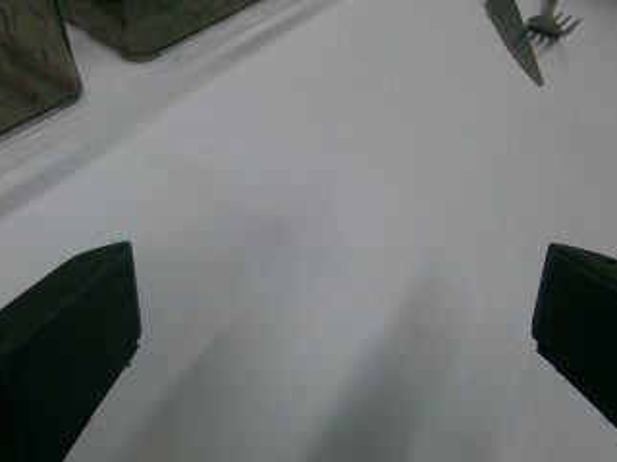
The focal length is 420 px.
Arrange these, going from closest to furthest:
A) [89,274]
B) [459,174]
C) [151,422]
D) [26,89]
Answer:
[89,274]
[151,422]
[26,89]
[459,174]

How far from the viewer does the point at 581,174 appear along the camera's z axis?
0.652 feet

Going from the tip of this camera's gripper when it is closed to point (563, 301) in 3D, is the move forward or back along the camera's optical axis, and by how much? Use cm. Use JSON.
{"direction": "back", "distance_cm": 3.2}

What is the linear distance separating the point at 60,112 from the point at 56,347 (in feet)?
0.465

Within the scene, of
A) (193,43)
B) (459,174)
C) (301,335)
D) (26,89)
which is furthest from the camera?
(193,43)

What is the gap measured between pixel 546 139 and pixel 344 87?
10.4 cm

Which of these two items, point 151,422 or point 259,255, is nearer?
point 151,422

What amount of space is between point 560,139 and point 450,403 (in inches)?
6.13

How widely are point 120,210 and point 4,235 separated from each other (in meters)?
0.036

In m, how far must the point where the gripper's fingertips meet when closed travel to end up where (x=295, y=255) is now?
0.035

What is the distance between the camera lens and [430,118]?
20.5 cm

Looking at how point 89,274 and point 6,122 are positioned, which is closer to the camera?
point 89,274

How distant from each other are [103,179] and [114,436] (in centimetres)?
8.9

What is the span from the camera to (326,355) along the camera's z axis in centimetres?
12.8

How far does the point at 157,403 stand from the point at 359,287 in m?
0.072

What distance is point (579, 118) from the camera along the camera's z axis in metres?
0.226

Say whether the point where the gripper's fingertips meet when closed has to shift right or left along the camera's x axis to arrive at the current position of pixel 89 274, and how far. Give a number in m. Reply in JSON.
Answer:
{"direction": "left", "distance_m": 0.045}

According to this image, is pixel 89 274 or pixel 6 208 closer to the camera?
pixel 89 274

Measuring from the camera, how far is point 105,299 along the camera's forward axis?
72mm

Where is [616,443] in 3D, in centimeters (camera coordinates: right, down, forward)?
(9.2, 6.4, 12.6)

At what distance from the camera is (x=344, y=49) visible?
9.01 inches

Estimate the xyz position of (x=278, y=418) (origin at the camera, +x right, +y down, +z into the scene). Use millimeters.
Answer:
(-8, 52, 115)

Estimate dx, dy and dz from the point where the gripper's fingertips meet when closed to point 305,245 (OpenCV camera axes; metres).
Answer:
(-0.008, -0.002, 0.036)

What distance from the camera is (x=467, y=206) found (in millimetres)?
174

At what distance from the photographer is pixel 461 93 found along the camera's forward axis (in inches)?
8.74

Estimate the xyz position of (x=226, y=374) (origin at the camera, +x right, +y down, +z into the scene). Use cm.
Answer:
(-2.4, 4.1, 12.0)

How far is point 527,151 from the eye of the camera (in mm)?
203
